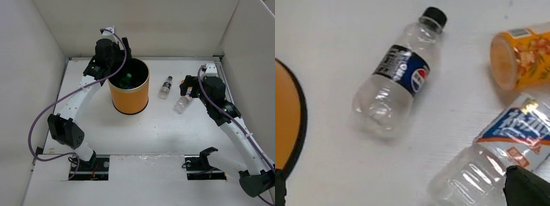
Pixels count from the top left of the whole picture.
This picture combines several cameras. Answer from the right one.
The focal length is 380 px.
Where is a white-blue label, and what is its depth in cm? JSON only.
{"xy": [507, 151], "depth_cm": 35.0}
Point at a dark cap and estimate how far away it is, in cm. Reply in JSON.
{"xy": [434, 16], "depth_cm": 44.0}
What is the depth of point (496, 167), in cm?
35.2
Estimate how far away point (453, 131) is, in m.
0.433
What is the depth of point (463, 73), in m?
0.454
